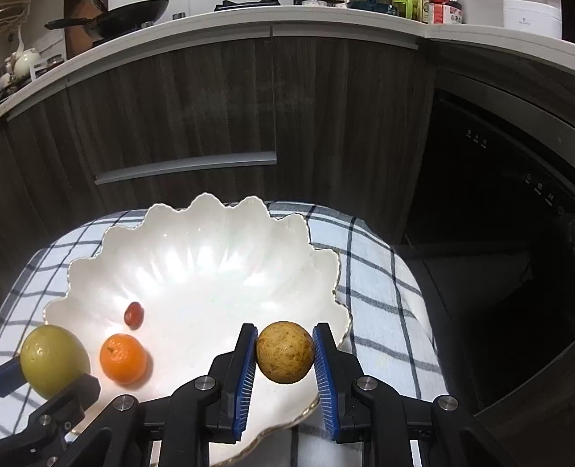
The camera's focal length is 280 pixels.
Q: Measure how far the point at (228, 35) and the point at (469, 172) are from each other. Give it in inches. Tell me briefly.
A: Around 23.9 inches.
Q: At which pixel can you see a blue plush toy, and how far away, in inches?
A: This image doesn't seem to have a blue plush toy in it.
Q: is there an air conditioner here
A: no
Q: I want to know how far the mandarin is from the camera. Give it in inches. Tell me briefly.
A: 7.2 inches or so.
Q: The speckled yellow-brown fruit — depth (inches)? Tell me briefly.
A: It's 3.9 inches away.
